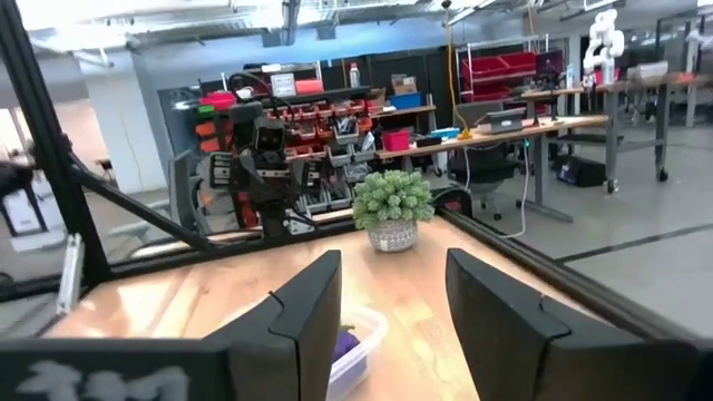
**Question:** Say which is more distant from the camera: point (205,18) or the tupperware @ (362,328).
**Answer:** point (205,18)

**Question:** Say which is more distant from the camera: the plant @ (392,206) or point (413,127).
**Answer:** point (413,127)

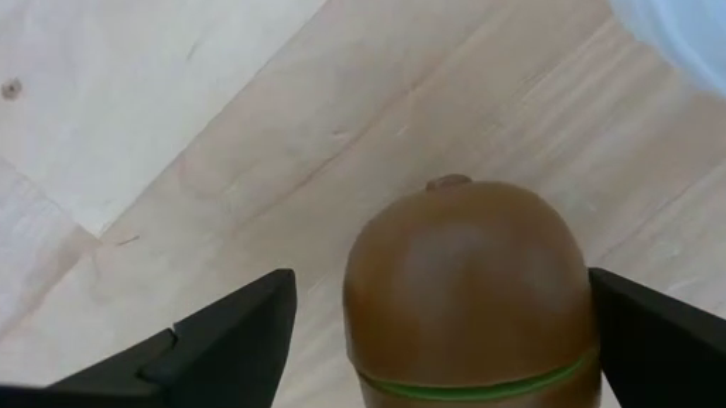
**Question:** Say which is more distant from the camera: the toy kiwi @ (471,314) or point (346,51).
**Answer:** point (346,51)

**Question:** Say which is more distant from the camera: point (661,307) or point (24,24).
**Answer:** point (24,24)

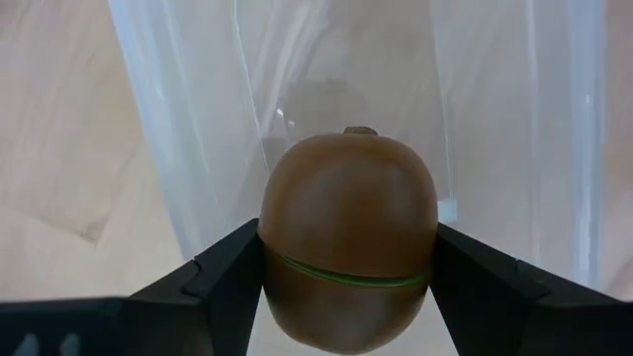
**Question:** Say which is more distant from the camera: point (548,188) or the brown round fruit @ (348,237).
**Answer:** point (548,188)

